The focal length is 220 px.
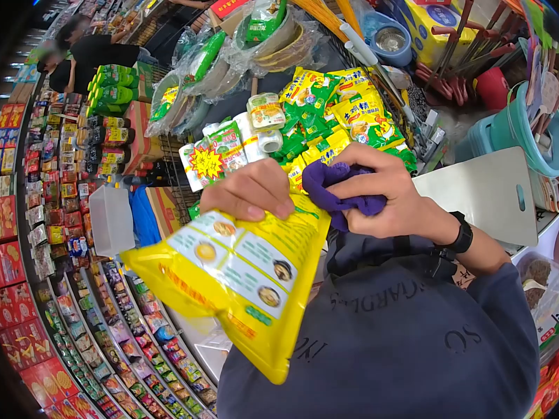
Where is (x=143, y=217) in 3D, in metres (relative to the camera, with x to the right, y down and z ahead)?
(-0.570, 0.032, 0.767)

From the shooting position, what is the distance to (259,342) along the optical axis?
11.6 centimetres

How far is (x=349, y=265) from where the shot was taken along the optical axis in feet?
1.313

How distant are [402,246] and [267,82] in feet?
2.458

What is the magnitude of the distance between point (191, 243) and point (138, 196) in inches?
33.76

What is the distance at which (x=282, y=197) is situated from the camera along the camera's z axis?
0.641 feet

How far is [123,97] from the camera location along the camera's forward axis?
68.8 cm

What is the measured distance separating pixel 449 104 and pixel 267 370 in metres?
1.430

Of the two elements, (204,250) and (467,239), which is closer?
(204,250)

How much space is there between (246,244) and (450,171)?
0.917m

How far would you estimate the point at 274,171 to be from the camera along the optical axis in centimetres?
19.2

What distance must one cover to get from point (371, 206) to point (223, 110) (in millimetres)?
830

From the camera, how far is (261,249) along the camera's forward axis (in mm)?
144

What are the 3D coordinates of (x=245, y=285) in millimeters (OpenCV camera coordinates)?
(-22, 47, 126)

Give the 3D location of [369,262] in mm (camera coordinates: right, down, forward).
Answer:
(168, 100, 369)

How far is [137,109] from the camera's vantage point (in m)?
0.742

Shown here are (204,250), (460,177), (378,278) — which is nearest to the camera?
(204,250)

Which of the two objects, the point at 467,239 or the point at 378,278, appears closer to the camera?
the point at 467,239

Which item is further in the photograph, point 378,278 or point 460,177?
point 460,177

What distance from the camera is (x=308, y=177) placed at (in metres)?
0.216

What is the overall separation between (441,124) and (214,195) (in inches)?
54.99

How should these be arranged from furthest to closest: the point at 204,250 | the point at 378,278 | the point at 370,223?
the point at 378,278
the point at 370,223
the point at 204,250

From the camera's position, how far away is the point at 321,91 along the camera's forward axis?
1.774 feet
